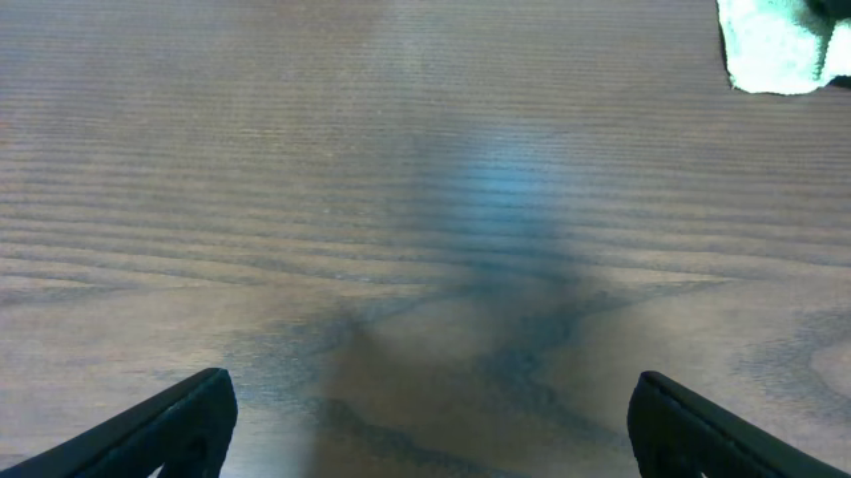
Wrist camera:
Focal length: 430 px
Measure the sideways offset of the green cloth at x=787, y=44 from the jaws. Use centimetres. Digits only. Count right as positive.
20.6
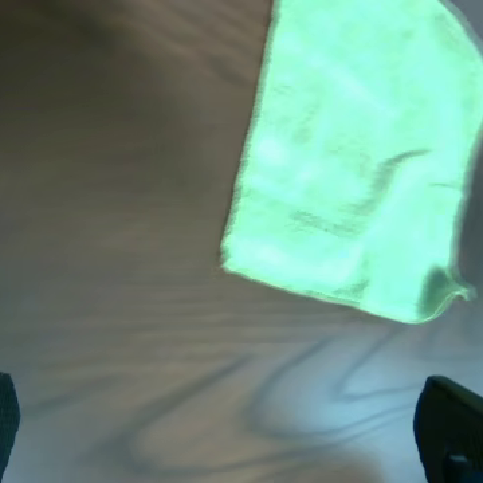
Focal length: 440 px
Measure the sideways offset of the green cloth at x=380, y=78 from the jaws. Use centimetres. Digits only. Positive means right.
14.7
